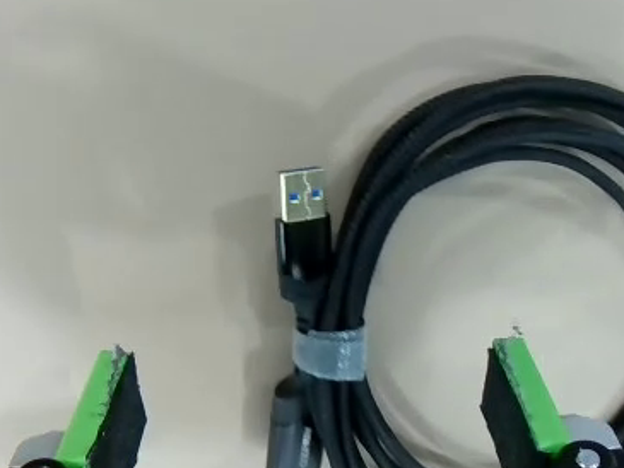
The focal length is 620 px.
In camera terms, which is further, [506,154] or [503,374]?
[506,154]

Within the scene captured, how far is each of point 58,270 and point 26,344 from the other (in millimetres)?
27

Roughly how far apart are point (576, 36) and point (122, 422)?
0.522ft

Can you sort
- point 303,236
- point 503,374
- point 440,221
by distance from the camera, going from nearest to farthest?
point 503,374 → point 303,236 → point 440,221

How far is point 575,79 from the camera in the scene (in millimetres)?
155

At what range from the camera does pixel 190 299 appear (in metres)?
0.172

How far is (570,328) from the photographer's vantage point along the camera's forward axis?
0.186m

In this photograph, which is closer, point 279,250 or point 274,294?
point 279,250

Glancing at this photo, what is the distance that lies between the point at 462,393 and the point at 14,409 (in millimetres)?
141

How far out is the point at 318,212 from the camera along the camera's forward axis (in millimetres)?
151

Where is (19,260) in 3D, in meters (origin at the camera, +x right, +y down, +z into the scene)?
(-0.084, 0.008, 0.165)

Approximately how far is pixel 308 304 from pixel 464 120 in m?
0.062

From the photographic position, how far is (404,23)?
160 mm

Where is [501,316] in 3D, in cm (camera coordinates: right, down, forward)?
(5.8, 2.6, 18.2)

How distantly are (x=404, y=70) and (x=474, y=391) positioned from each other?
10.1 centimetres

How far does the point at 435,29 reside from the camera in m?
0.161

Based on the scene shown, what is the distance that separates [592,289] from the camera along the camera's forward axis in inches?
7.22

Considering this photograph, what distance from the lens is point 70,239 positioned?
0.543 ft

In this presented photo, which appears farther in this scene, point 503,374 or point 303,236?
point 303,236

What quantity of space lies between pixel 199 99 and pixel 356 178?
0.047 meters

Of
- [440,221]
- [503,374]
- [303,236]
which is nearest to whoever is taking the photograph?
[503,374]

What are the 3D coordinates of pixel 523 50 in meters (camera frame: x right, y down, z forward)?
(0.060, -0.052, 0.164)

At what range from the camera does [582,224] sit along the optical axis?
17.8 centimetres
